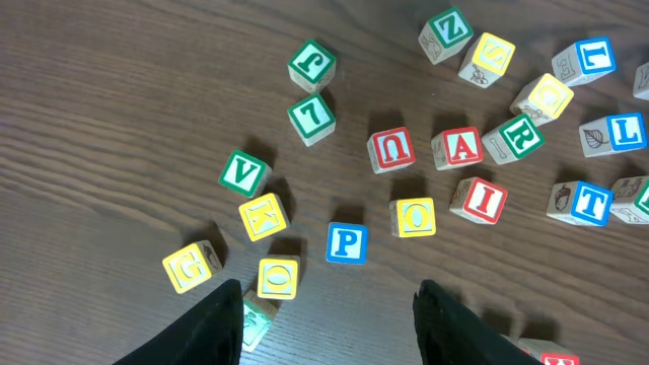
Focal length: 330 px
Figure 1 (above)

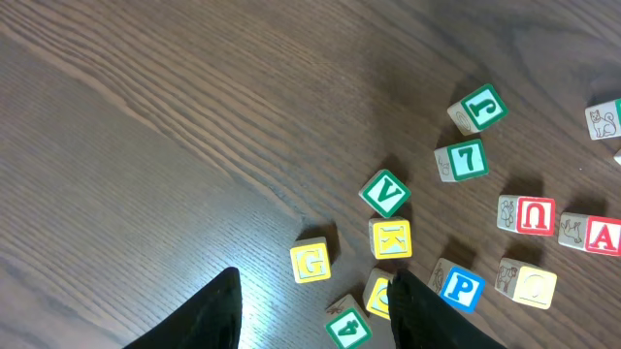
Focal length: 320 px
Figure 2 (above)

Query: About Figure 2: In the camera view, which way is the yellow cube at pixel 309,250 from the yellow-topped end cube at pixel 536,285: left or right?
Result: Left
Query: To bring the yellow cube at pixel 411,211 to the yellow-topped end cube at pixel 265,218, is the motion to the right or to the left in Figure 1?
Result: Left
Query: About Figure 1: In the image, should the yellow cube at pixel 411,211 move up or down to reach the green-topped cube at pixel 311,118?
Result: Up
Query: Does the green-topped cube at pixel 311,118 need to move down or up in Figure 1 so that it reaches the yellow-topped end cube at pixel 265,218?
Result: Down
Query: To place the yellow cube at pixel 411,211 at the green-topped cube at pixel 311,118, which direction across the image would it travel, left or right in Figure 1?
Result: Left
